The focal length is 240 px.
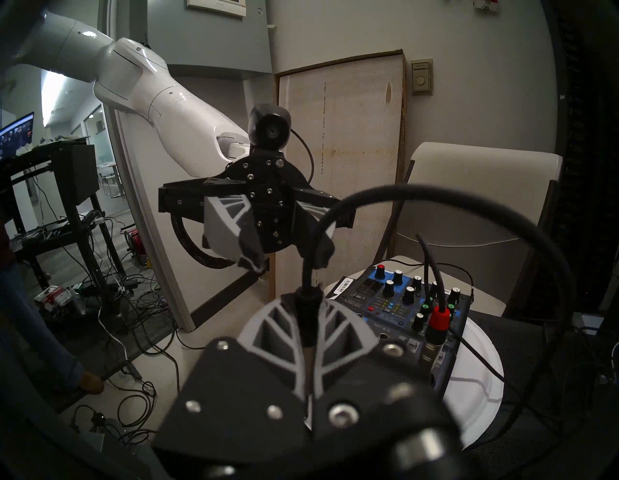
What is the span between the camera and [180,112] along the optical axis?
26.8cm

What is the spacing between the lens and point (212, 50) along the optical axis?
85.3 centimetres

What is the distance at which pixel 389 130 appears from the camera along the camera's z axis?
0.91 meters

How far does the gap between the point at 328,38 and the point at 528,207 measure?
42.13 inches

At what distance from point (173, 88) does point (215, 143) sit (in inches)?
4.34

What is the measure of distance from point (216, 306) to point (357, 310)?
4.171ft

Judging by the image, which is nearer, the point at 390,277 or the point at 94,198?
the point at 390,277

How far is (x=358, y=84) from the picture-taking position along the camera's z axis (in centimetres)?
92.7

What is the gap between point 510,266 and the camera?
0.92 metres

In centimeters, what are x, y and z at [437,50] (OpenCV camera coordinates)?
(51.7, -72.5, 78.7)

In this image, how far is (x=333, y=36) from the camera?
96.8 cm

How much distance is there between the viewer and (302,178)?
0.612ft

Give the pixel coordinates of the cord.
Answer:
(369, 192)

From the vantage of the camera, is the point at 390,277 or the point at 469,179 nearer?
the point at 390,277

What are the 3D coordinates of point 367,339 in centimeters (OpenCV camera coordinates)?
(2.2, 3.7, 8.1)

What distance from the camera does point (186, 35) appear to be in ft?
2.45

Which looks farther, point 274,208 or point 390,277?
point 390,277

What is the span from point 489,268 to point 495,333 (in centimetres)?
91.3
